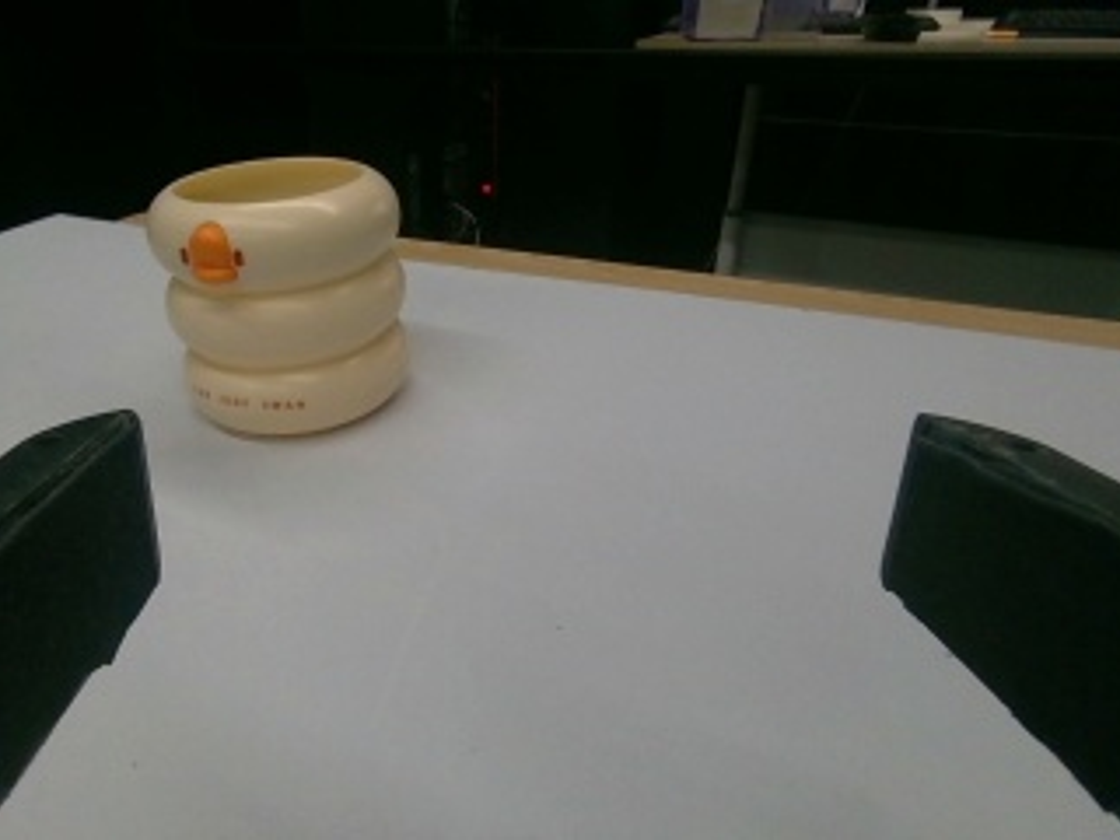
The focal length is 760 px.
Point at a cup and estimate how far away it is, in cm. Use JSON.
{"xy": [281, 295], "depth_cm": 28.9}
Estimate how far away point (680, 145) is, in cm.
157.8
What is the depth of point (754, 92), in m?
1.465
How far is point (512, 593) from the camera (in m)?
0.239
